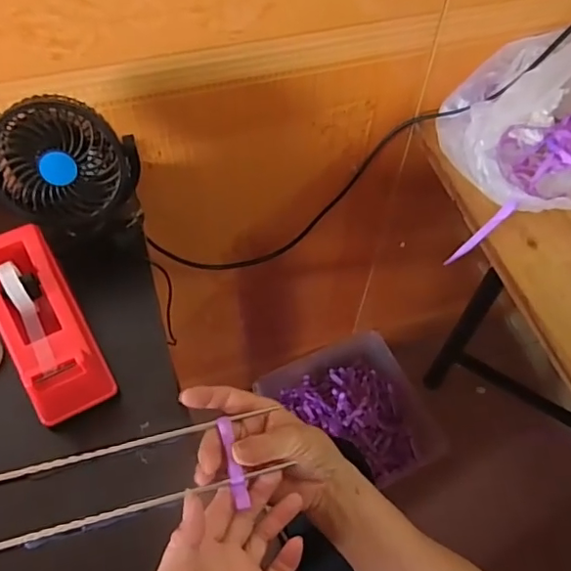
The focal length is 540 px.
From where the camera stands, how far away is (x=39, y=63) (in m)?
0.494

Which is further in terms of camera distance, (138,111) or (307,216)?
(307,216)

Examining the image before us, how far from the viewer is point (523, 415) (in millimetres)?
1286

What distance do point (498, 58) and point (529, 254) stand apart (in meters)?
0.237

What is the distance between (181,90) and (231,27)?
0.269 feet

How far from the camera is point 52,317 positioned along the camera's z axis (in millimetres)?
427

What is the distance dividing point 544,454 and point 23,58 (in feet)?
4.309

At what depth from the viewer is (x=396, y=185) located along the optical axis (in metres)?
0.780

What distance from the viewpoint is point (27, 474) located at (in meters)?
0.417

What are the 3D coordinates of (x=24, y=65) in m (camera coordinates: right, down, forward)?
(-0.229, -0.192, 0.491)

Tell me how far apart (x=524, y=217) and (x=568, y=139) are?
97 millimetres

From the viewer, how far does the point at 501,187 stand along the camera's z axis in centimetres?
55.5

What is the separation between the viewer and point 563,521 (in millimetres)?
1283

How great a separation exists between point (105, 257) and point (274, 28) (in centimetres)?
27.4

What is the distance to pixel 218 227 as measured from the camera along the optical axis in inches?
30.92

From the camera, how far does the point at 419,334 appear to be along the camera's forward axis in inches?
49.84

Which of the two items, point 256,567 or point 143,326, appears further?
point 143,326

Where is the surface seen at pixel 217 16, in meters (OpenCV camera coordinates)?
(-0.062, -0.245, 0.510)

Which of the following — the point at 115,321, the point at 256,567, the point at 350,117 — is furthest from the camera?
the point at 350,117

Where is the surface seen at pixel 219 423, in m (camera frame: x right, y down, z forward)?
(-0.052, 0.111, 0.430)

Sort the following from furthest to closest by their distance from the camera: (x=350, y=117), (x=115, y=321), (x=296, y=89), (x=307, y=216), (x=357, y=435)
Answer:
(x=357, y=435)
(x=307, y=216)
(x=350, y=117)
(x=296, y=89)
(x=115, y=321)

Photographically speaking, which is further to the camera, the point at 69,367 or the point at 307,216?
the point at 307,216

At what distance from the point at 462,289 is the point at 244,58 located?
0.725 metres
